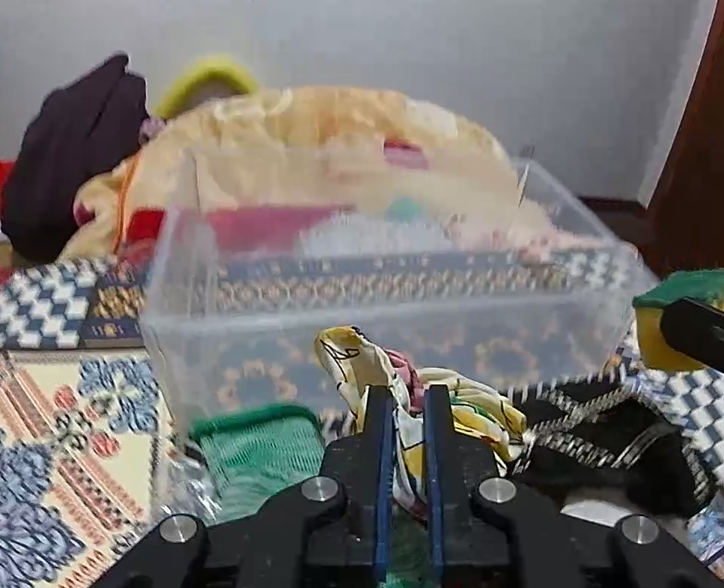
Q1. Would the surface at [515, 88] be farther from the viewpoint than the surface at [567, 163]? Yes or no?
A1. no

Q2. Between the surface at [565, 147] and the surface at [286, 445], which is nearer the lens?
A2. Measured from the camera, the closer of the surface at [286, 445] and the surface at [565, 147] is the surface at [286, 445].

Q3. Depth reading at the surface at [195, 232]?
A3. The range from the camera to the surface at [195, 232] is 0.28m.

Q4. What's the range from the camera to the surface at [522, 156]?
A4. In camera coordinates, the surface at [522, 156] has a depth of 1.86m.

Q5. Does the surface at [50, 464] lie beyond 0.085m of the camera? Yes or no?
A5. yes

